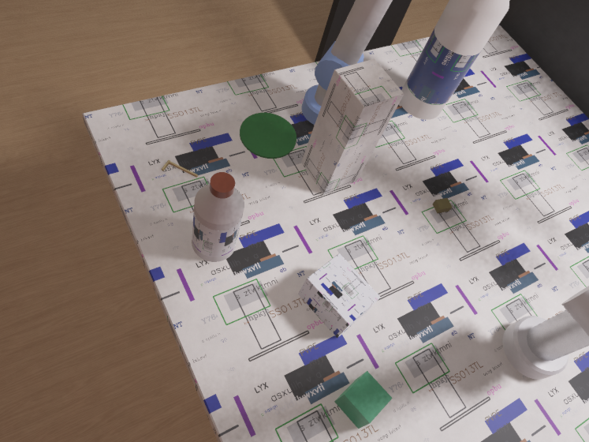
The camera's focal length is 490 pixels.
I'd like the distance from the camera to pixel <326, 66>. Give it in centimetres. About 77.3 cm
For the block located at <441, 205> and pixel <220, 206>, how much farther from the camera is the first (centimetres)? About 22.6 cm
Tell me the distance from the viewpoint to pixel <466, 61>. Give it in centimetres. About 82.3 cm
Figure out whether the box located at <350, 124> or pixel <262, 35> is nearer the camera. The box located at <350, 124>
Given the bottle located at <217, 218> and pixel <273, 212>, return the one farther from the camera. Pixel <273, 212>
